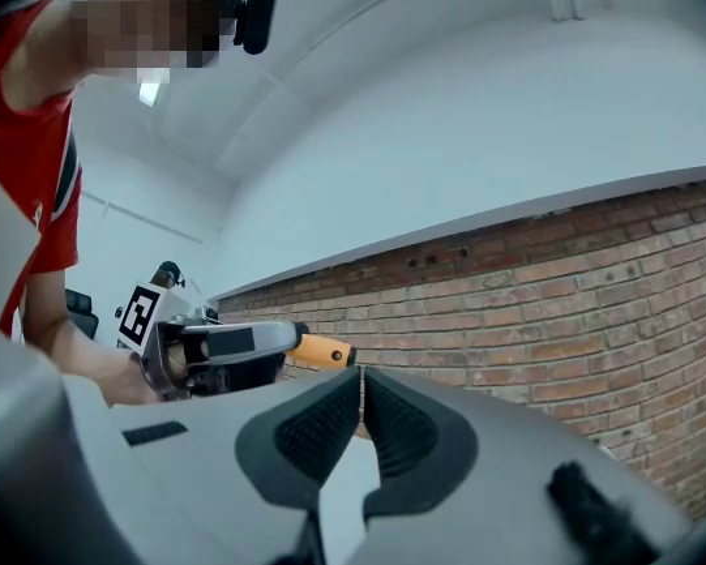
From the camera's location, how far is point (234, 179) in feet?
8.051

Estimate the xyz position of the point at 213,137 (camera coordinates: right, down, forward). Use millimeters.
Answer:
(-1736, -1739, 1795)

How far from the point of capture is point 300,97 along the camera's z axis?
143.8cm

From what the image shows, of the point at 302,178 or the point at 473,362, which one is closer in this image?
the point at 473,362

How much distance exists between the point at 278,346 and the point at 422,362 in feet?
1.971

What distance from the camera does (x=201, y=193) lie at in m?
2.186

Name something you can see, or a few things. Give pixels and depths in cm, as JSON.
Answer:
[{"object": "orange handle", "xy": [324, 354], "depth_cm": 16.8}]

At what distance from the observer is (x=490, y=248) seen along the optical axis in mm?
572

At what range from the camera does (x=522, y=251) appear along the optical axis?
502 mm

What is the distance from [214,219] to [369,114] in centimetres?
239.5

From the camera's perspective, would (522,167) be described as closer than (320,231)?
Yes

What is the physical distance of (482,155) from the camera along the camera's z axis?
513 mm

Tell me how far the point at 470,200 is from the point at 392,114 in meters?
0.747

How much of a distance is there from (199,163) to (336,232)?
2859 mm

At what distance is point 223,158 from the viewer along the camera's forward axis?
2096mm

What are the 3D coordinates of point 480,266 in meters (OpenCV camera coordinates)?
(0.423, -0.049, 0.581)

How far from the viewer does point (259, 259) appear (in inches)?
50.97

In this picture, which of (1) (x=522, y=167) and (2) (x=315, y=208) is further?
(2) (x=315, y=208)
